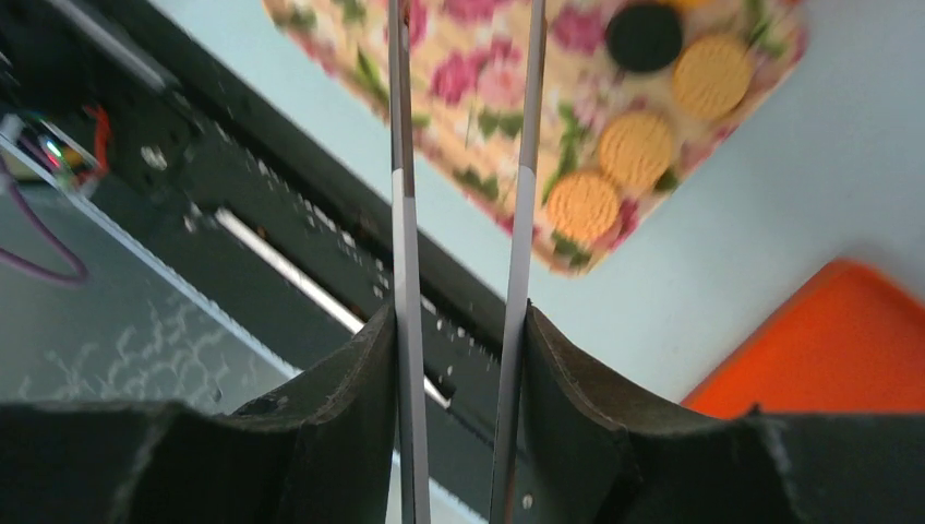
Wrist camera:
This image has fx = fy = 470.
**Question:** Turn the image upside down: which of the black cookie seen at 644,27 or the orange cookie seen at 583,204 would now appear lower?
**Answer:** the black cookie

**Question:** If this photo were flipped horizontally, would the orange cookie seen at 583,204 appear on the right or left side of the gripper?
**Answer:** left

**Question:** For the black cookie seen at 644,27 to come late in a sideways sweep across the picture, which side should the sweep start on, left or right?
**Answer:** left

